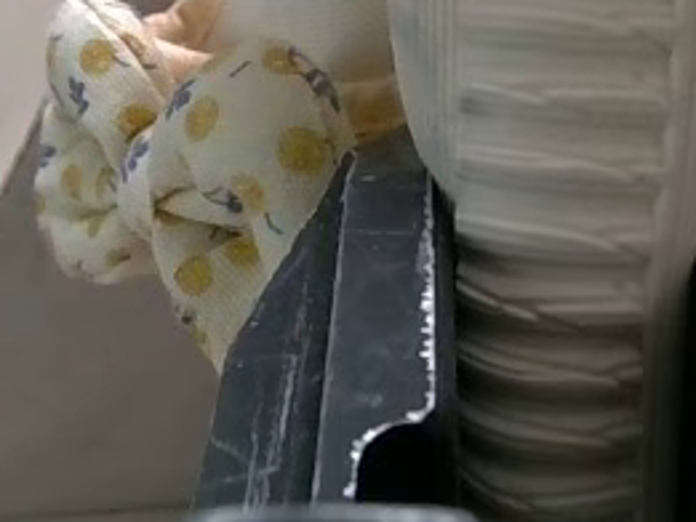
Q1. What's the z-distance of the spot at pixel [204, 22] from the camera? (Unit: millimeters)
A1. 125 millimeters

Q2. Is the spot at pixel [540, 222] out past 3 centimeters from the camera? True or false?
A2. True

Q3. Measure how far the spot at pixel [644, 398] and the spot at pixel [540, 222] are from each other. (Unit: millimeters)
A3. 14 millimeters

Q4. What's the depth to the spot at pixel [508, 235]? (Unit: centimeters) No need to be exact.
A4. 7 centimeters

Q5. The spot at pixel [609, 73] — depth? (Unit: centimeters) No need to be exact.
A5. 6 centimeters

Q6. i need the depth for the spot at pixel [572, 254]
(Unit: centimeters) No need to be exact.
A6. 7 centimeters

